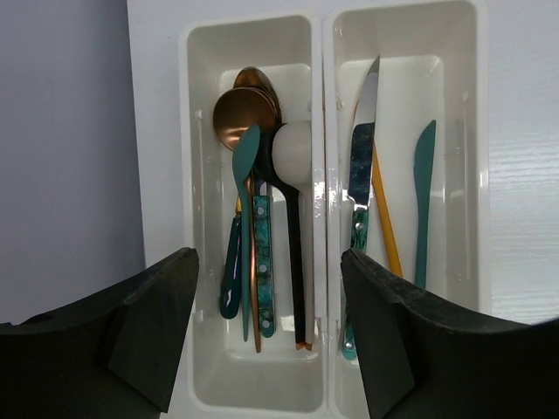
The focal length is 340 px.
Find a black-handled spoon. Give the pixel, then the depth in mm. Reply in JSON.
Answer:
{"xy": [294, 253], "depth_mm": 263}

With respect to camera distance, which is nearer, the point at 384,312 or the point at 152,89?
the point at 384,312

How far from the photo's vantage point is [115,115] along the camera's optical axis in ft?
1.034

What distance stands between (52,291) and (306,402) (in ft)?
0.644

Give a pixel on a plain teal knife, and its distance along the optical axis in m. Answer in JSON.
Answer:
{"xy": [425, 191], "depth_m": 0.260}

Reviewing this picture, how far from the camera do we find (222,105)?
25.7 cm

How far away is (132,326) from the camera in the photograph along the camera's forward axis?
8.5cm

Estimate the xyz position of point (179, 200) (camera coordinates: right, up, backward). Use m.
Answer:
(-0.090, 0.012, -0.300)

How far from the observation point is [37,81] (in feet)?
0.782

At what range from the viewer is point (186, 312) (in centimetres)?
12.9

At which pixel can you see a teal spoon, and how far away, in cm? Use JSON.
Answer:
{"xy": [247, 161], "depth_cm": 24.4}

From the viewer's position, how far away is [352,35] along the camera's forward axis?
237 mm

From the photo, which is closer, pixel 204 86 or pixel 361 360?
pixel 361 360

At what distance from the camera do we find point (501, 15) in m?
0.253

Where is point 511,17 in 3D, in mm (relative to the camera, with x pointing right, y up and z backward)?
(171, 146, -252)

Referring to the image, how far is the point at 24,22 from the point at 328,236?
0.252m

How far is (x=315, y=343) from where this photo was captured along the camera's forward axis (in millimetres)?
270

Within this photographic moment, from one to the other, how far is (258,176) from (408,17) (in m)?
0.149

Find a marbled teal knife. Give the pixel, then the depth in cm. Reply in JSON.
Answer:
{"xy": [361, 169], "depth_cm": 26.5}

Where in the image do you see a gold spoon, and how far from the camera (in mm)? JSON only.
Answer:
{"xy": [243, 119], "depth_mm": 258}

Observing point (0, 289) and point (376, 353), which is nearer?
point (376, 353)

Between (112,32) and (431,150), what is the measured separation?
0.300 m
